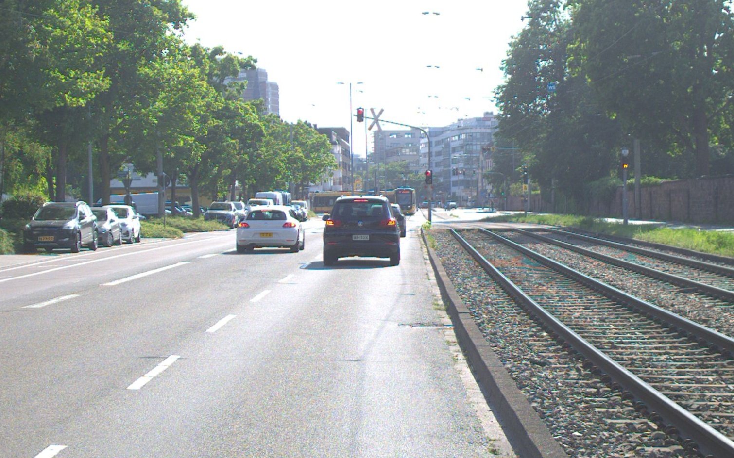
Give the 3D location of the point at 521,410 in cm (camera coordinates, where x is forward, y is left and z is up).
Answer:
(1171, -109, -127)

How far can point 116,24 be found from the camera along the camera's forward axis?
58.3 m

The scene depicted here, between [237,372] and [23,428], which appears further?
[237,372]

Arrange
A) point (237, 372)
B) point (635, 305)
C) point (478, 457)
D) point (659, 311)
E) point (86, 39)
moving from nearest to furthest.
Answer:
point (478, 457), point (237, 372), point (659, 311), point (635, 305), point (86, 39)

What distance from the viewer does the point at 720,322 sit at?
2087 centimetres

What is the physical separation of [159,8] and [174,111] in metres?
10.4

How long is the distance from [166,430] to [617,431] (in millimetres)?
2999

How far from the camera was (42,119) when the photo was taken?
66.2m

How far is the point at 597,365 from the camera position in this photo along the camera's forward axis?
50.9 ft

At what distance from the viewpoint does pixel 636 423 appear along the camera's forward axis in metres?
11.6

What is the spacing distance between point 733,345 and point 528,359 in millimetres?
2789

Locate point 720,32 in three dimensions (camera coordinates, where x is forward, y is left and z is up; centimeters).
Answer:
(7881, -1665, 922)

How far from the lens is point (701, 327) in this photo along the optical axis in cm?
1926

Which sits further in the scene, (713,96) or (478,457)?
(713,96)

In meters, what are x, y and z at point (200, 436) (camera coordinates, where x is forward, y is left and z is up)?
(10.99, 1.10, -1.37)

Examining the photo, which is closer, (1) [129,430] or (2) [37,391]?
(1) [129,430]

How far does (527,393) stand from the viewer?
41.0 feet

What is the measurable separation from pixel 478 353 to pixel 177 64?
62192 mm

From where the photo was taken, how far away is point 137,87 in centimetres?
6773

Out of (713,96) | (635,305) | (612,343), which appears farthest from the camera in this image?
(713,96)

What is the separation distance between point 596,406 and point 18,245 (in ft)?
141

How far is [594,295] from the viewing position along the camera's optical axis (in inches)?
1075

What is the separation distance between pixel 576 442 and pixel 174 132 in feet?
230
